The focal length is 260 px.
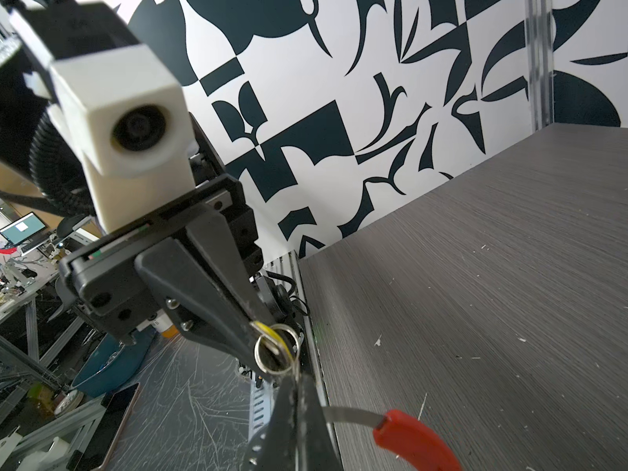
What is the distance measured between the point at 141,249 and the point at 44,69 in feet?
0.231

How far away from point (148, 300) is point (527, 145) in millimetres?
835

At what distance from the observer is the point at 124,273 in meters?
0.117

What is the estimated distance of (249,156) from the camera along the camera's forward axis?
0.650 m

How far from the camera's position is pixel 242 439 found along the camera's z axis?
0.385m

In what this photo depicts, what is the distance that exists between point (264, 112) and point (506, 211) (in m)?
0.543

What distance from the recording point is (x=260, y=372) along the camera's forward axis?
0.370ft

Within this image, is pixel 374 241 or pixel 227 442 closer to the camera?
pixel 227 442

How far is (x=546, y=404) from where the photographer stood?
0.285 metres

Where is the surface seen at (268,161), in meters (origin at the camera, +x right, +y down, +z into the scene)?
(-0.119, -0.175, 0.665)

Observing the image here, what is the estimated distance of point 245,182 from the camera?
26.50 inches

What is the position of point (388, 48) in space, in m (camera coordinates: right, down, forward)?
(0.168, -0.401, 0.620)

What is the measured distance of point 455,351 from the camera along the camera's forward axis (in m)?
0.364

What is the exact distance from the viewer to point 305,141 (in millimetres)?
664

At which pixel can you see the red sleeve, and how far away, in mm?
(414,441), 109 mm

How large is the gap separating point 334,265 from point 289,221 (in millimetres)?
192

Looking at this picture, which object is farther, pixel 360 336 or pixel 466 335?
pixel 360 336

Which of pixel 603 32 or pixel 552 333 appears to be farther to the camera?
pixel 603 32
